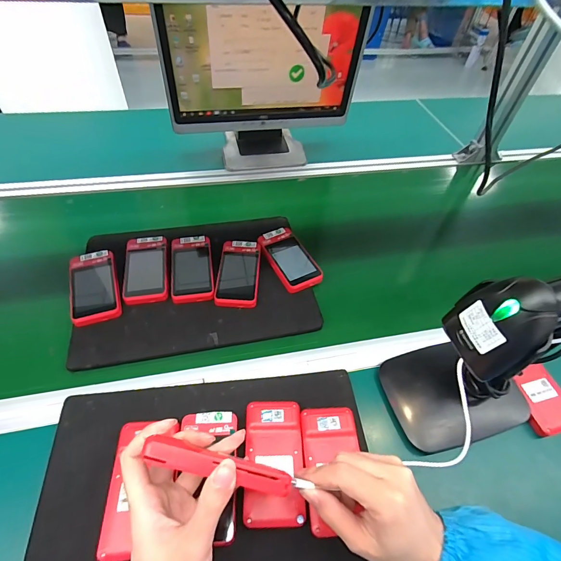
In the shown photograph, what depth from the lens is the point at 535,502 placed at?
1.273 ft

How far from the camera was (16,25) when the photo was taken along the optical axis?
1471mm

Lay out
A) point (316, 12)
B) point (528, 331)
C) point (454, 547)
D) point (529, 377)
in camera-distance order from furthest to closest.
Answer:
1. point (316, 12)
2. point (529, 377)
3. point (454, 547)
4. point (528, 331)

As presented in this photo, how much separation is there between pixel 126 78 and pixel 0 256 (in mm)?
1256

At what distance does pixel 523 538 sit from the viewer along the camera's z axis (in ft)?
0.96

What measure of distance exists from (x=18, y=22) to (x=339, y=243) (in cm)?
169.9

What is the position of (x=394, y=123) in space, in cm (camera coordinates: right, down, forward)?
(33.6, -46.3, 101.2)

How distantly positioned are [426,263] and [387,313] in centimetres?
20.5

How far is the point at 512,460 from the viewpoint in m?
0.40

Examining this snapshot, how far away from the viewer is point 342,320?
1136 mm

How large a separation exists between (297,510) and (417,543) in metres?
0.12

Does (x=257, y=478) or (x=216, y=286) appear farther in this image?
(x=216, y=286)

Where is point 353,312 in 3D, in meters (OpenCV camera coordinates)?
(0.242, 0.105, 1.135)

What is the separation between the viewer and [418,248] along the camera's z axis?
1048mm

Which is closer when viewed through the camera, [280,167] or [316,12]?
[316,12]

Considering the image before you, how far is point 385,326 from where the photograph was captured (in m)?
1.13

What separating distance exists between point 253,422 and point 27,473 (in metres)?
0.28

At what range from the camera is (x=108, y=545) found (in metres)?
0.32

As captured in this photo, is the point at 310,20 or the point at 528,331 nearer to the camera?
the point at 528,331

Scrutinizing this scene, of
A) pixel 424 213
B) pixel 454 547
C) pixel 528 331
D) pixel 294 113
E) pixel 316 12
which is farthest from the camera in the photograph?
pixel 424 213

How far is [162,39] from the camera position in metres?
0.58

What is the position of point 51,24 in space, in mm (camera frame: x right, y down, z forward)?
(-1049, -1172, 1566)

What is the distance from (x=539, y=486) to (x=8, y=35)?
2231mm
